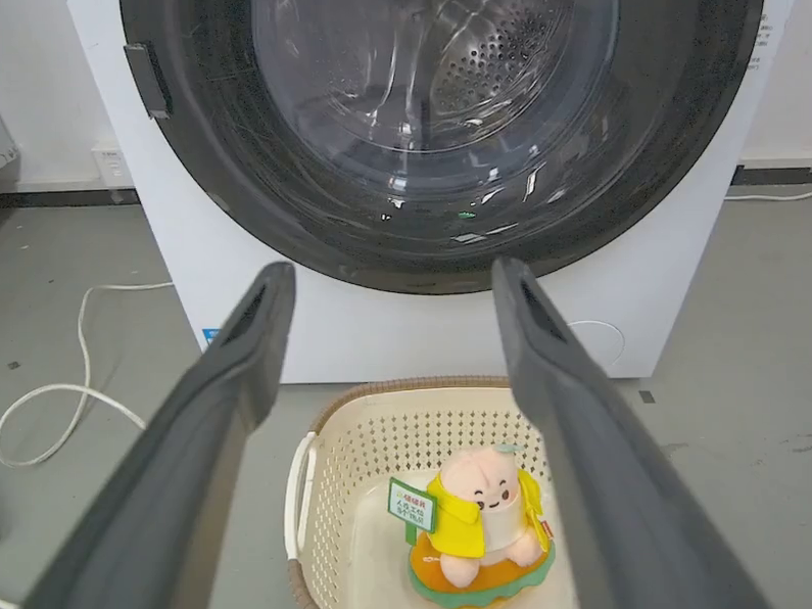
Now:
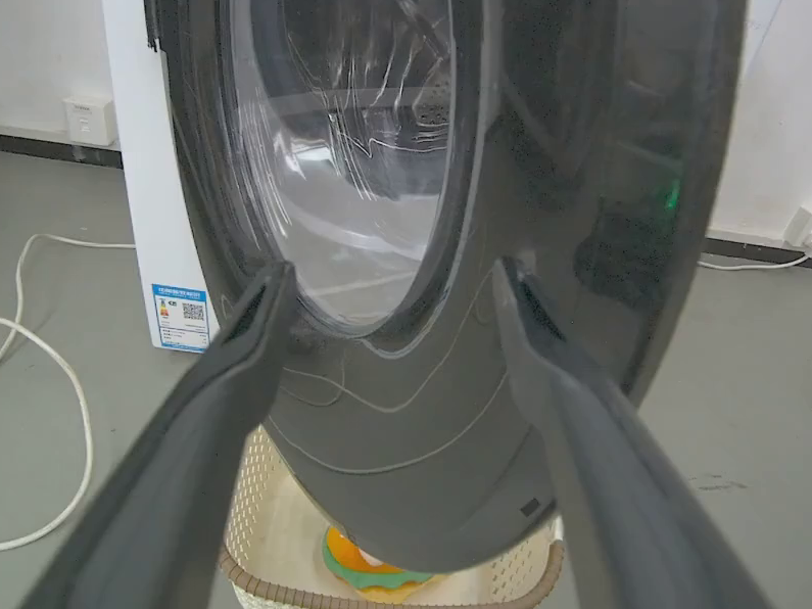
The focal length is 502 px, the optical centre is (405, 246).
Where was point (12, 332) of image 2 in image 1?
[84, 395]
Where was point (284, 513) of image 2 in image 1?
[365, 532]
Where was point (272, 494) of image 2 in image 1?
[350, 514]
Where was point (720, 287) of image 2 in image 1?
[788, 219]
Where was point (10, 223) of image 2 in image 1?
[66, 279]
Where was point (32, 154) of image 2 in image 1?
[74, 205]
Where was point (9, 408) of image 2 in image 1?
[94, 465]
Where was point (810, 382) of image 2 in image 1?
out of view
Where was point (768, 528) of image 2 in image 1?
out of view
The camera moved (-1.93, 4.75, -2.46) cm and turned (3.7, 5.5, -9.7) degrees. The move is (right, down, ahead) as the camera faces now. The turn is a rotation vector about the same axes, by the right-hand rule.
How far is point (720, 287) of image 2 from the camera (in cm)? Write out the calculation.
Same point in image 1: (788, 219)
Lens distortion: too large to triangulate
Depth by eye ≈ 108.9 cm
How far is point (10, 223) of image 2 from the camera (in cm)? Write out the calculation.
Same point in image 1: (66, 279)
Lens distortion: small
Without the rotation = (66, 279) rotated by (-3.7, -5.5, 9.7) degrees = (-14, 249)
Shift in y = 249 − 223 = 26 px
Pixels from centre = 249 − 246 = 3 px
Depth = (focal length × move down − pixels from centre × move ahead) ÷ shift = (502 × 4.75 − 3 × (-2.46)) ÷ 26 = (2384.5 − (-7.38)) ÷ 26 = 2391.88 ÷ 26 = 92.0 cm
